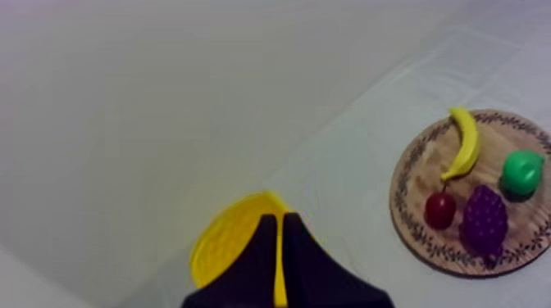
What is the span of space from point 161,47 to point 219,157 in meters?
0.262

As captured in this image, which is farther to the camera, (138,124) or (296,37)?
(296,37)

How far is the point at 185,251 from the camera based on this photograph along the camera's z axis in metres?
0.700

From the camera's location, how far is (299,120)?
0.726 m

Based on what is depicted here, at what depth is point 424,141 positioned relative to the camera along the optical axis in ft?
1.856

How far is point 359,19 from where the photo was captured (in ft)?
2.241

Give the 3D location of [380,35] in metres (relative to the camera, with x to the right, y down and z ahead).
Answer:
(0.266, -0.305, 0.727)

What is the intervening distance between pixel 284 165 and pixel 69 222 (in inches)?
20.14

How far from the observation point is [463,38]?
0.719 meters

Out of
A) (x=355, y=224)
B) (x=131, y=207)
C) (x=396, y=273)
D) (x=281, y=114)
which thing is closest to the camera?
(x=396, y=273)

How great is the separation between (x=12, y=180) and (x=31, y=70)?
0.759ft

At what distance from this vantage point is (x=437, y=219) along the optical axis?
0.433 metres

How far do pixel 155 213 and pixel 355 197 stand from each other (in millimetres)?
421

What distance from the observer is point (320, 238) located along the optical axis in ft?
1.838

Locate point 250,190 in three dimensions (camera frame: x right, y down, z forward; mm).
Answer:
(-58, 79, 741)

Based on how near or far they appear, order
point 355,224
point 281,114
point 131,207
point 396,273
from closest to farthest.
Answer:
point 396,273
point 355,224
point 131,207
point 281,114

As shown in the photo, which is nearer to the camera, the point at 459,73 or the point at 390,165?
the point at 390,165

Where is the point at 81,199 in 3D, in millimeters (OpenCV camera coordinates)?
(-401, 89, 564)

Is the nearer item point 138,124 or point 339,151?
point 138,124

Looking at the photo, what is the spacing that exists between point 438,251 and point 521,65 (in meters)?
0.504

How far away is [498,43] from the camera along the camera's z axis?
0.639 meters

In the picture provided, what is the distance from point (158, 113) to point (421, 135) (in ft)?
1.679

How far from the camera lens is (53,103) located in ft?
1.566
